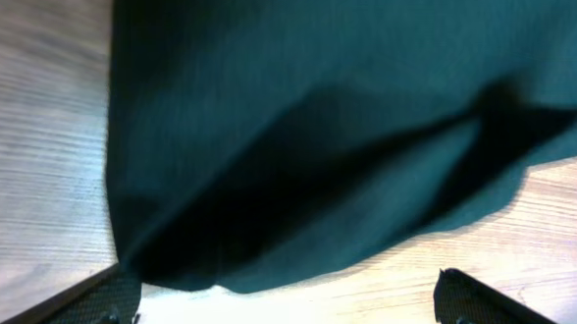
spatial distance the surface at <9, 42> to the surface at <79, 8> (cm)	2.3
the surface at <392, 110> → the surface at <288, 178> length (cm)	5.4
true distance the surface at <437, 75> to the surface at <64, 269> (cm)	18.6
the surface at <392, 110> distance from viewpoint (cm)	13.8
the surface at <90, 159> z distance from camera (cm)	11.7
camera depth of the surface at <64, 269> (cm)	14.4
